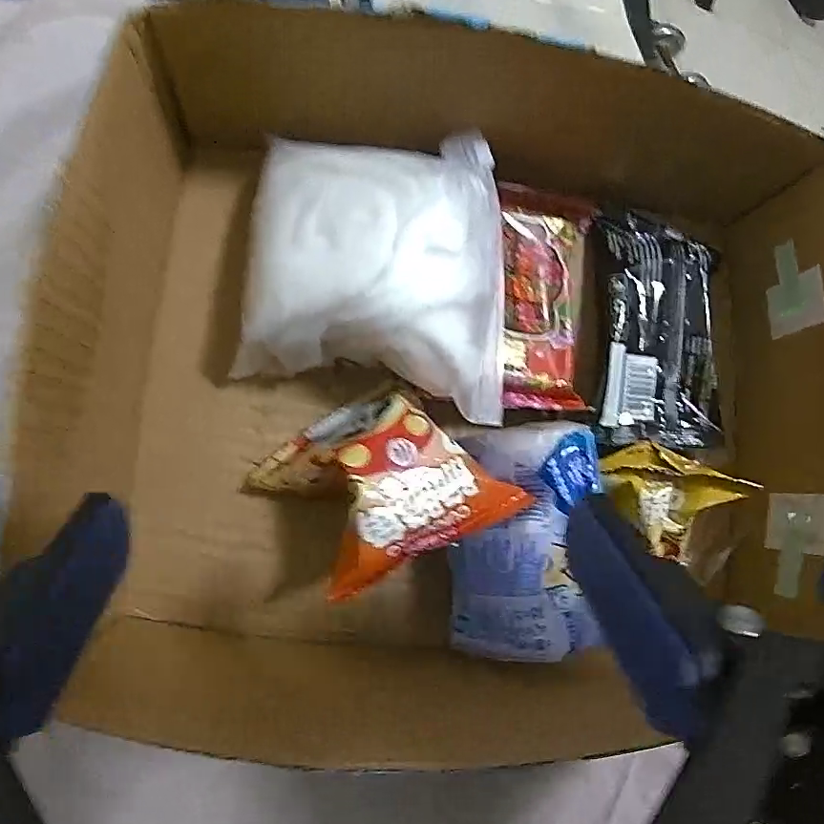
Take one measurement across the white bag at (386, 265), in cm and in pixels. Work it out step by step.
True span ~ 10.3 cm
Edge pixels: (252, 247), (502, 282)
Span in the image = sqrt((502 - 252)**2 + (282 - 247)**2) = 252 px
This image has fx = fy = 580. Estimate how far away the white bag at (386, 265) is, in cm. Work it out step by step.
Depth = focal length * true span / span in the image = 580 * 10.3 / 252 = 23.7 cm
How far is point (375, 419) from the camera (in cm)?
22.8
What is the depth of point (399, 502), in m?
0.202
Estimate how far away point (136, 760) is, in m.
0.218
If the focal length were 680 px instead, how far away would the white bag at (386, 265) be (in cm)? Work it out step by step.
Depth = focal length * true span / span in the image = 680 * 10.3 / 252 = 27.8 cm
